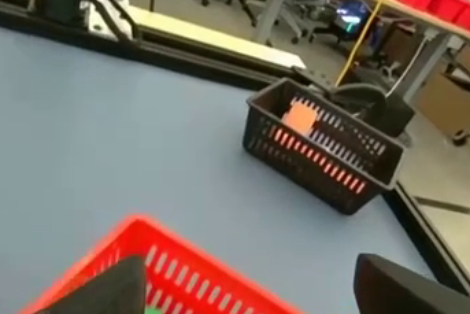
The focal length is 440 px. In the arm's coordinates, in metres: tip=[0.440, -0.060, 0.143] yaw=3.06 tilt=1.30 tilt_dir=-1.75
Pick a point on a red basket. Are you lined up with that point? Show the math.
Red basket: pixel (215, 305)
Where the gripper would land if it went straight down: below the image
Gap right in the image ≈ 0.033 m
Gap up in the image ≈ 0.086 m
Image right, in the arm's axes = (cos(yaw), sin(yaw)) = (cos(3.06), sin(3.06)) = (-0.997, 0.082)
Image up, in the arm's axes = (-sin(yaw), cos(yaw)) = (-0.082, -0.997)
Move = gap right * image right + gap up * image up = 0.033 * (-0.997, 0.082) + 0.086 * (-0.082, -0.997) = (-0.040, -0.083) m
Target = tip + move = (0.440, -0.060) + (-0.040, -0.083) = (0.400, -0.143) m
Distance to move = sqrt((-0.040)^2 + (-0.083)^2) = 0.092 m
Lined up (within 0.02 m)? 0.092 >= 0.02, so no
